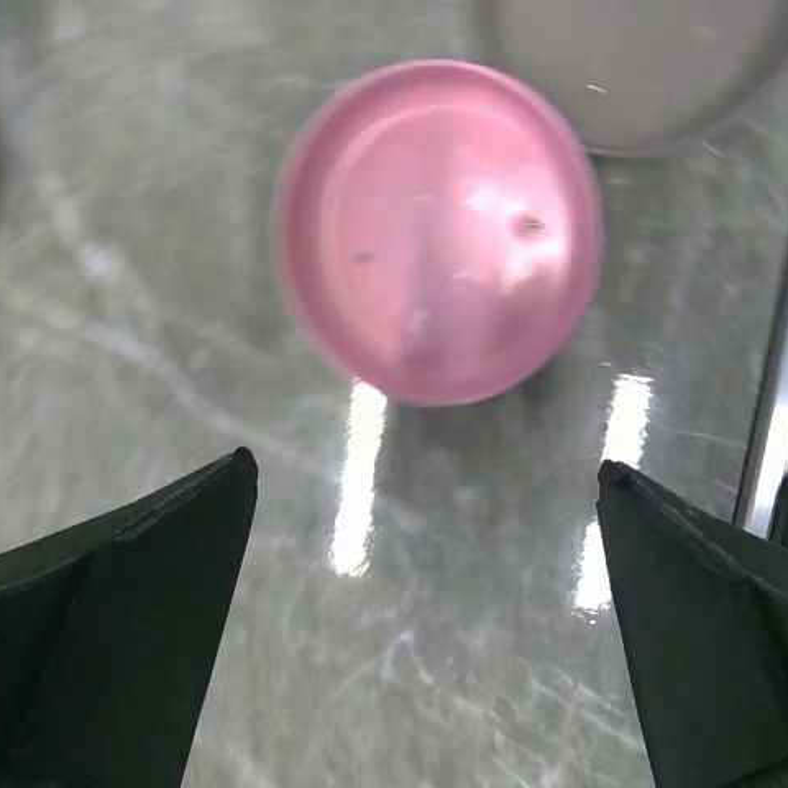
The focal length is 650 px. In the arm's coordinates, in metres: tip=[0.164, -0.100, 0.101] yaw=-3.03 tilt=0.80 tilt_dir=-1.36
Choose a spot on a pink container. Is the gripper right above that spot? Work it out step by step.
Pink container: at (437, 225)
Where the gripper would land: (464, 420)
Offset right in the picture ≈ -0.010 m
Offset up in the picture ≈ 0.073 m
Picture right, in the arm's axes = (cos(yaw), sin(yaw)) = (cos(-3.03), sin(-3.03)) = (-0.994, -0.111)
Picture up, in the arm's axes = (-sin(yaw), cos(yaw)) = (0.111, -0.994)
Move = offset right × picture right + offset up × picture up = -0.010 × (-0.994, -0.111) + 0.073 × (0.111, -0.994) = (0.018, -0.071) m
New position = tip + move = (0.164, -0.100) + (0.018, -0.071) = (0.182, -0.171) m
Distance to move = √(0.018² + (-0.071)²) = 0.073 m
Lined up (within 0.02 m)? 0.073 ≥ 0.02, so no
